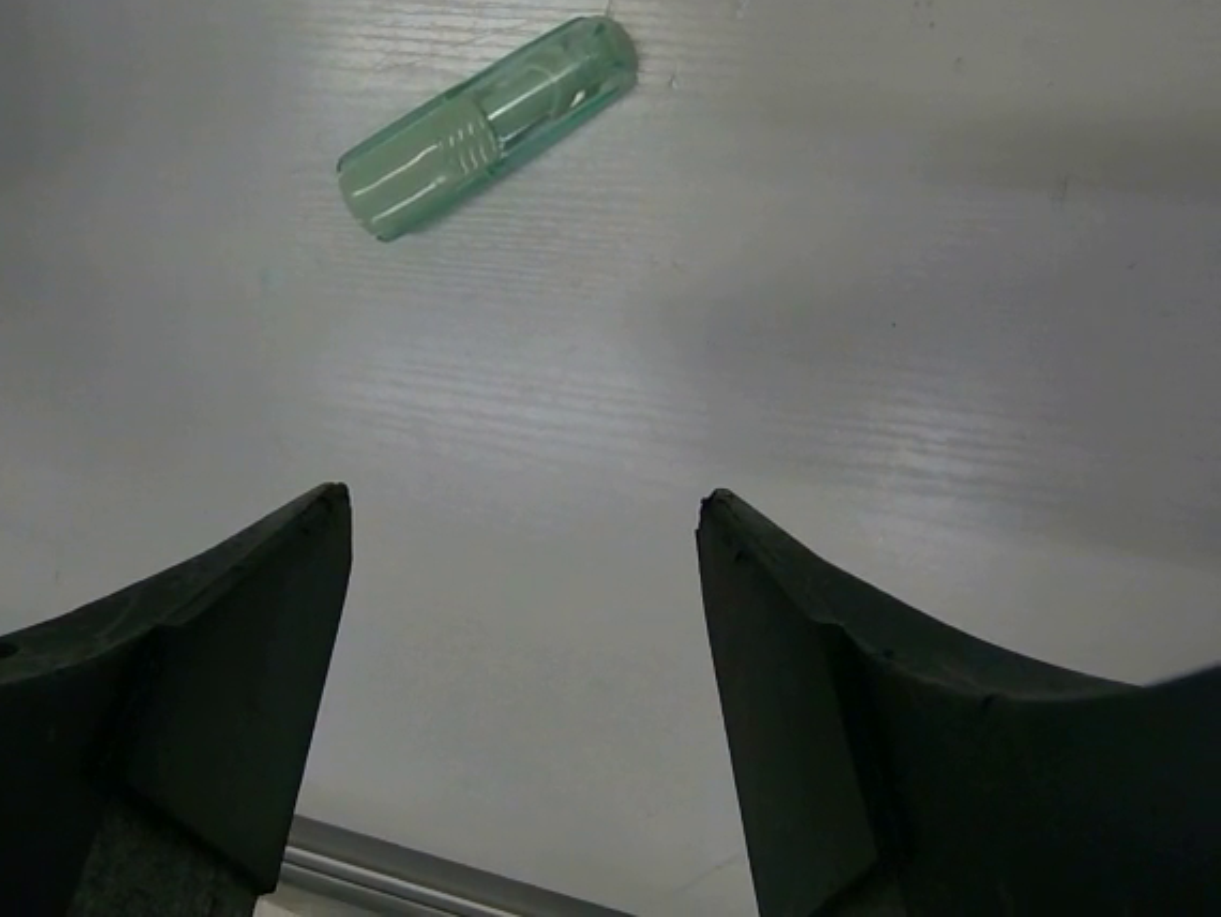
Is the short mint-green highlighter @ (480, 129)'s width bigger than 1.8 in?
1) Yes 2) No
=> 2) No
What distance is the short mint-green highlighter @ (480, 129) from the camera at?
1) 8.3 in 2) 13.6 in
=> 1) 8.3 in
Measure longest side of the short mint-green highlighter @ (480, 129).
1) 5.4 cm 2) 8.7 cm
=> 2) 8.7 cm
